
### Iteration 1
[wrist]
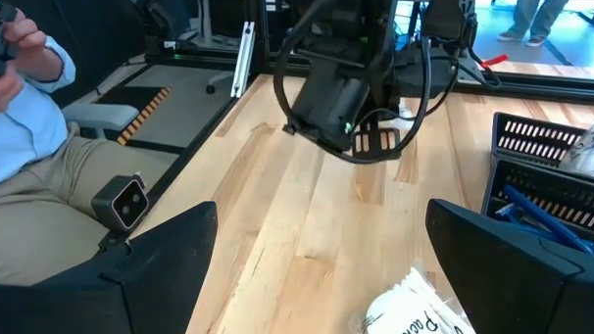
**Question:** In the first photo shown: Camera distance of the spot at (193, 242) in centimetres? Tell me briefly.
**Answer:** The spot at (193, 242) sits 8.7 cm from the camera.


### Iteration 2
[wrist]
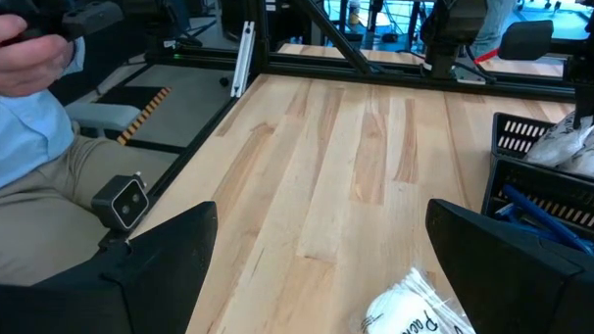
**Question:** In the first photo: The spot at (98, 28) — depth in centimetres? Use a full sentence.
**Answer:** Seen from the camera, the spot at (98, 28) lies at a depth of 261.2 cm.


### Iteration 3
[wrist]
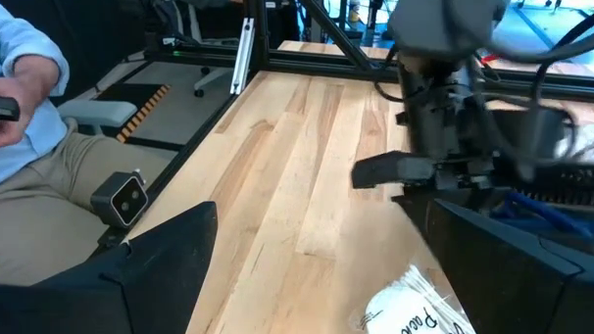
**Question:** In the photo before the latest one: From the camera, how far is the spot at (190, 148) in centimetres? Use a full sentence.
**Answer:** The camera is separated from the spot at (190, 148) by 48.6 cm.

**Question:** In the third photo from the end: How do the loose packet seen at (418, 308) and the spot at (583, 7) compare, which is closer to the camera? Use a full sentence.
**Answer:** Checking the loose packet seen at (418, 308) against the spot at (583, 7), the one with less depth is the loose packet seen at (418, 308).

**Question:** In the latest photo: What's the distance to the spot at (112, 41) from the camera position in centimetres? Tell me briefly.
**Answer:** The spot at (112, 41) is at a depth of 279.2 cm.

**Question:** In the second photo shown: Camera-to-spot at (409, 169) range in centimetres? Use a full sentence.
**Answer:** The camera sees the spot at (409, 169) at a depth of 43.9 cm.

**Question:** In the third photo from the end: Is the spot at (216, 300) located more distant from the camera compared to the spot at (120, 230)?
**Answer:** No

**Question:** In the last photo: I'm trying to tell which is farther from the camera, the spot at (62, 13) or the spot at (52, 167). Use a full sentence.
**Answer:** Of the spot at (62, 13) and the spot at (52, 167), the one farther from the camera is the spot at (62, 13).

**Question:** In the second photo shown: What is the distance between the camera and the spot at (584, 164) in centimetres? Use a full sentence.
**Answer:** The distance between the lens and the spot at (584, 164) is 35.4 cm.

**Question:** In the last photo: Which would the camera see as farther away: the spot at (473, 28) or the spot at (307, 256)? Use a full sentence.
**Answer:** From the camera's viewpoint, the farther of the spot at (473, 28) and the spot at (307, 256) is the spot at (307, 256).

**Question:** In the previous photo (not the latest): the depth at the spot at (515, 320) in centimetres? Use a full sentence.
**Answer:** The distance between the lens and the spot at (515, 320) is 7.1 cm.

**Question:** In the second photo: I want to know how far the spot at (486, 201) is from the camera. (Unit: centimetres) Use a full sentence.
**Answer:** The spot at (486, 201) appears at a camera distance of 33.3 cm.

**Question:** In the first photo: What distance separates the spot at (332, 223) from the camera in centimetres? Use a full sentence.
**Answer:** In camera coordinates, the spot at (332, 223) has a depth of 37.0 cm.

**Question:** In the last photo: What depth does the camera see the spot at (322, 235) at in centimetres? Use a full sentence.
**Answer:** From the lens, the spot at (322, 235) is about 35.4 cm away.

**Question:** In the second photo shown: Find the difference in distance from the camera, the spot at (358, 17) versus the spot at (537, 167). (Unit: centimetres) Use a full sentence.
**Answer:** The depth gap between the spot at (537, 167) and the farther spot at (358, 17) is 277.5 cm.

